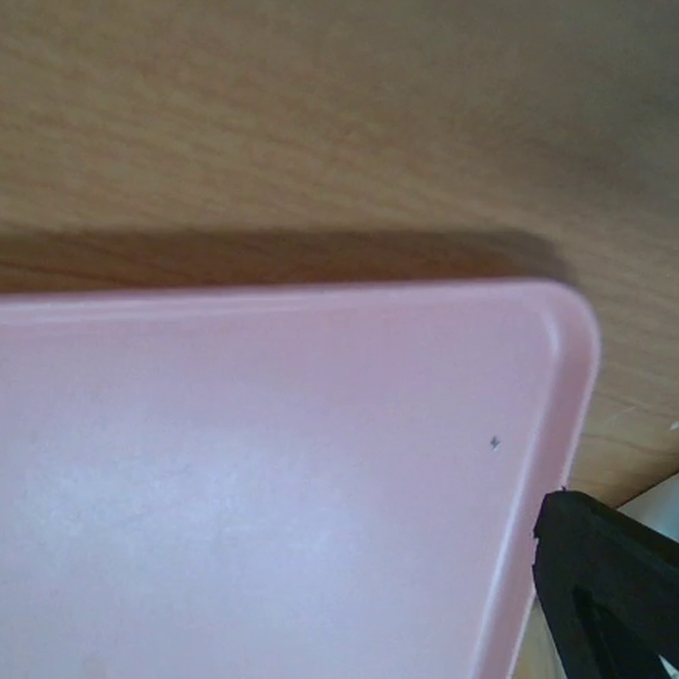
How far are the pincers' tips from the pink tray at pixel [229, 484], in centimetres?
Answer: 9.2
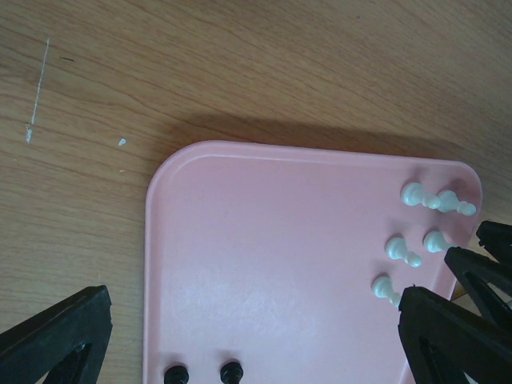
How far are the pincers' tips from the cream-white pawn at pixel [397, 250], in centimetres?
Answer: 15.5
